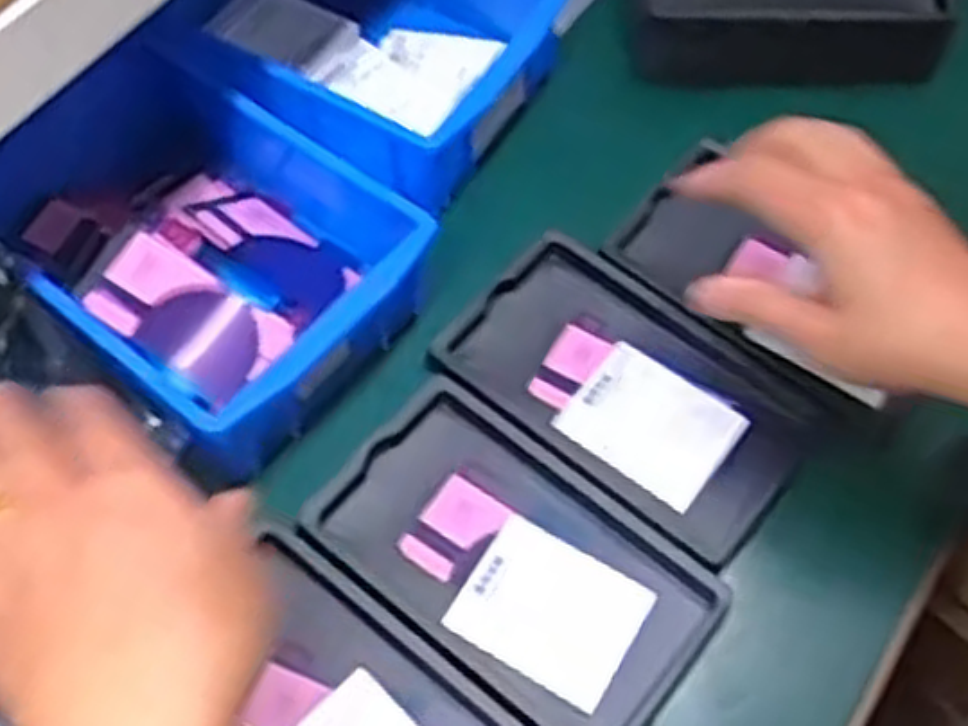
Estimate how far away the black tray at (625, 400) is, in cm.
56.9
